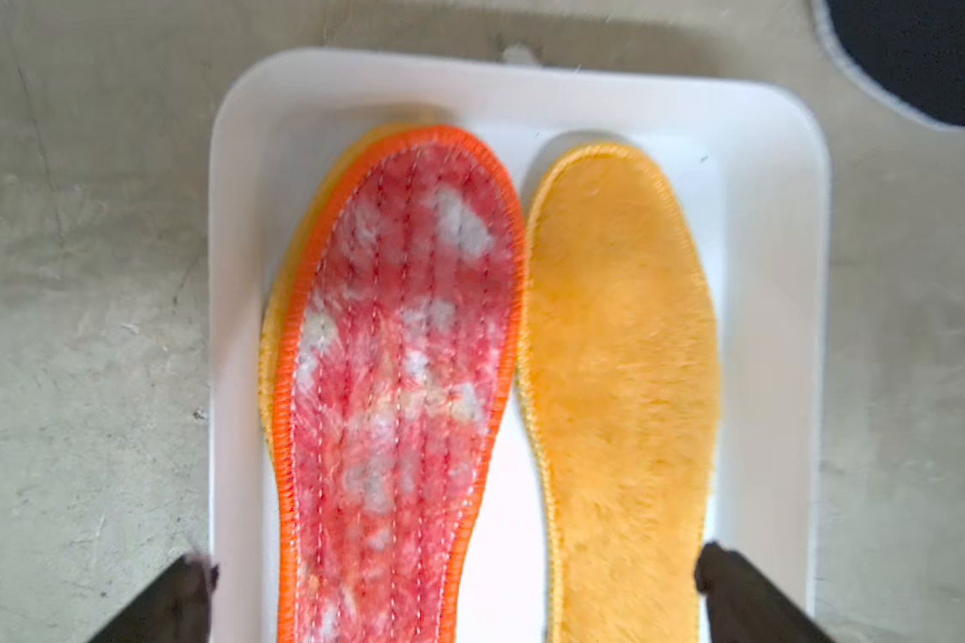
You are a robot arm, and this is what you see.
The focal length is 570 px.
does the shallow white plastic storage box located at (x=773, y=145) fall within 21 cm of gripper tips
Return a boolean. True
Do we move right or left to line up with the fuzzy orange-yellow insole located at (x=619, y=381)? That's right.
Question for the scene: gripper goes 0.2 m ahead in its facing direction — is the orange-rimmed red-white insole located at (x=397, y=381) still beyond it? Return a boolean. False
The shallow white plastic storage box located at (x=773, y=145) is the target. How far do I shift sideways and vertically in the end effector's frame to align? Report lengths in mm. It's 104 mm right and 35 mm up in the gripper's frame.
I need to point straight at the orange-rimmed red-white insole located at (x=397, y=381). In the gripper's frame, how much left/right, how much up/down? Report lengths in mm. The alignment correction needed for the orange-rimmed red-white insole located at (x=397, y=381) in the end effector's frame is 22 mm left and 22 mm down.
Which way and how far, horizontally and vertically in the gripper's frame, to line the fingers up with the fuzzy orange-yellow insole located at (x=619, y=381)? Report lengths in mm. In the gripper frame, pointing the fingers straight at the fuzzy orange-yellow insole located at (x=619, y=381) calls for a shift of 54 mm right and 39 mm down.
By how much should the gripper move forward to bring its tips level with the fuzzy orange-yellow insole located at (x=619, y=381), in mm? 102 mm more.
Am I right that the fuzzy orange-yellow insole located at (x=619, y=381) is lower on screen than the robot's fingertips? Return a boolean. False.
